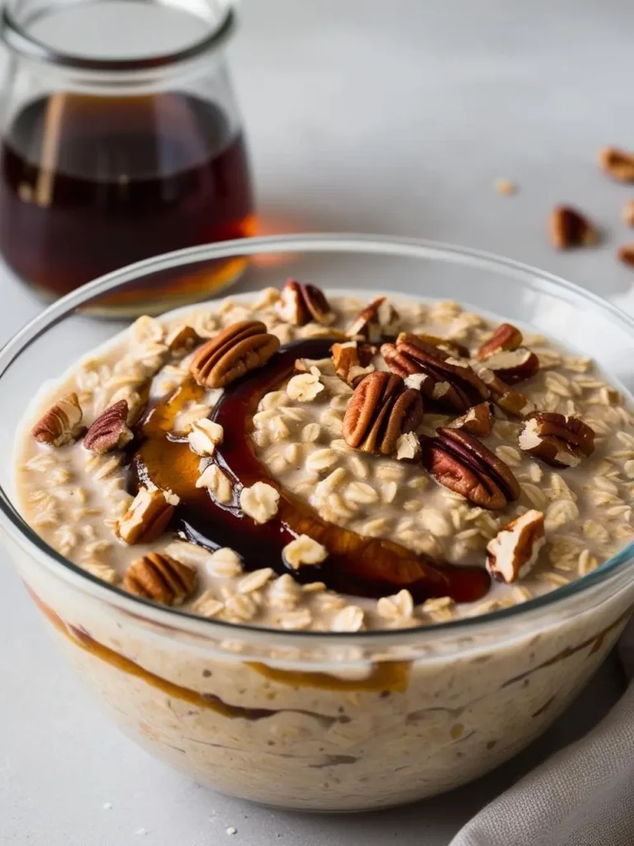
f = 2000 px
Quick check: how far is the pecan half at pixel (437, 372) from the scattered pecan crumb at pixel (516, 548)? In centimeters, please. 6.3
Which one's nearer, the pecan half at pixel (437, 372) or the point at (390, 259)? pecan half at pixel (437, 372)
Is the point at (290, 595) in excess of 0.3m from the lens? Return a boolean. True
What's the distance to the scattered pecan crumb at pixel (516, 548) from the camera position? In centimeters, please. 43.4
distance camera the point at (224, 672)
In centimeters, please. 41.9
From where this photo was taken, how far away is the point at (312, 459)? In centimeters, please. 45.4
